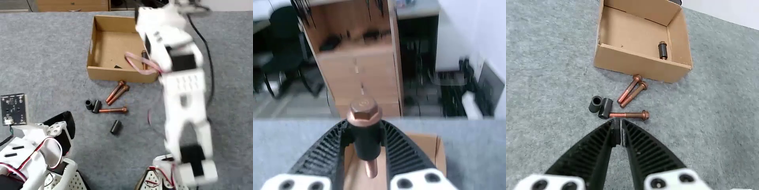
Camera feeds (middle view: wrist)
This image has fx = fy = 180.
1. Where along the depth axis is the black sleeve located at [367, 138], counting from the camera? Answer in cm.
12.2
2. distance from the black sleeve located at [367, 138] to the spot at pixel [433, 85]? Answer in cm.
146.2
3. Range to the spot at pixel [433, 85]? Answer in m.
1.502
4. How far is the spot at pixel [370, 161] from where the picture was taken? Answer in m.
0.140
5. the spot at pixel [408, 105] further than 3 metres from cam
No.
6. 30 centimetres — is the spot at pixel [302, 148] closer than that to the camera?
No.
